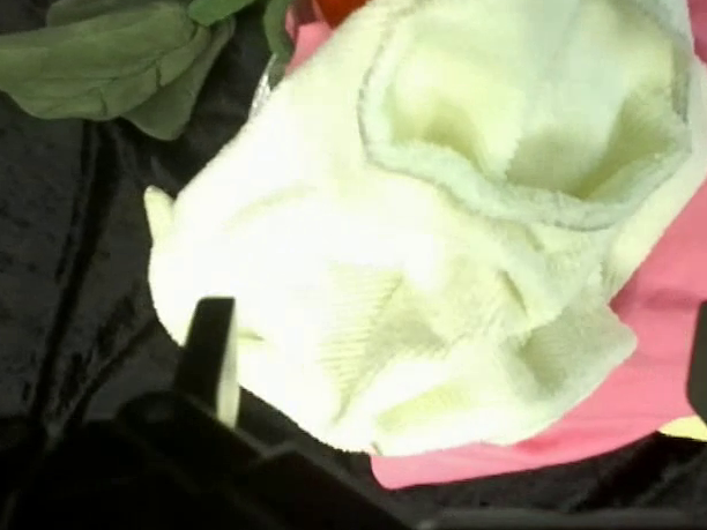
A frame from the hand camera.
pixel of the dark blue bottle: not in this picture
